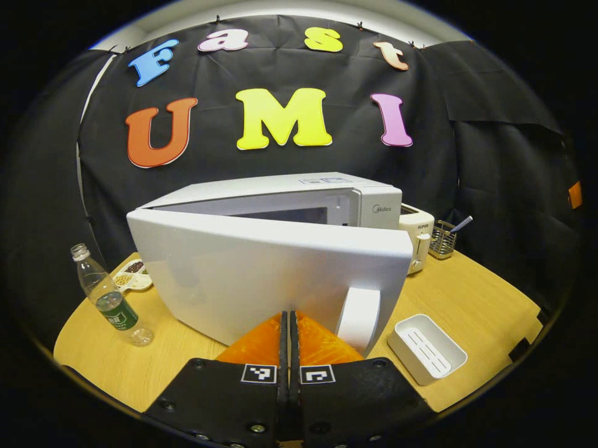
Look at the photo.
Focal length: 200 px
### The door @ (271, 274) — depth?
Its depth is about 13.2 cm.

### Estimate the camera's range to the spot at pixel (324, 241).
11.4 cm or so.

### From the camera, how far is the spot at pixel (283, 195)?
Somewhere near 25.3 cm.

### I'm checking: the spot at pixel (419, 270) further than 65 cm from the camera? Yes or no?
No.

